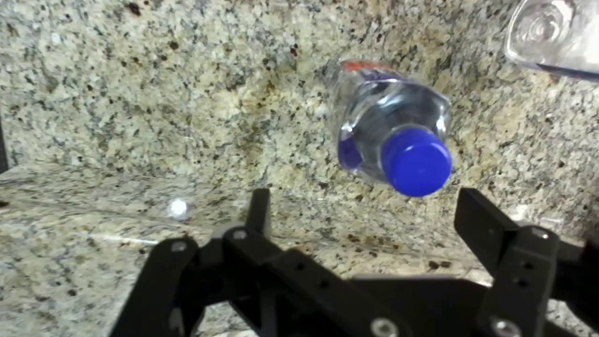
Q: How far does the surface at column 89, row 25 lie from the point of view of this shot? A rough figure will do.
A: around 30 cm
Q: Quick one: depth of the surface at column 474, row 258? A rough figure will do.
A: around 30 cm
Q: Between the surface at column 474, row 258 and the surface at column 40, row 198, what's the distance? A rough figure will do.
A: around 37 cm
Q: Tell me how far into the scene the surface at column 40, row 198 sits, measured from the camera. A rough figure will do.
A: around 29 cm
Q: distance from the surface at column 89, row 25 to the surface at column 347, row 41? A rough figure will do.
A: around 23 cm
